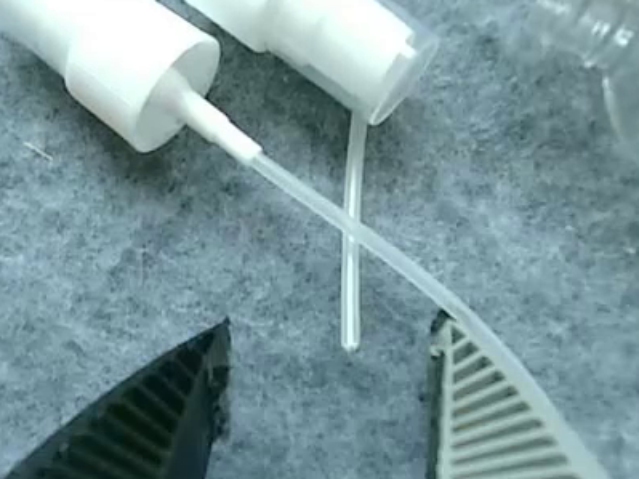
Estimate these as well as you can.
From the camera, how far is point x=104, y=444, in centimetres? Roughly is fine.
10 centimetres.

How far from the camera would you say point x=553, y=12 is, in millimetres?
133 millimetres.

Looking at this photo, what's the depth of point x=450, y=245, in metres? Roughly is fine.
0.13 metres.

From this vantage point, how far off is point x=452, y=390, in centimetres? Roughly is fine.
11 centimetres.

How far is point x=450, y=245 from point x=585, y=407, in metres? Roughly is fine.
0.04 metres.

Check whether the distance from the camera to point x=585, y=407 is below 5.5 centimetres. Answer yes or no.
No.

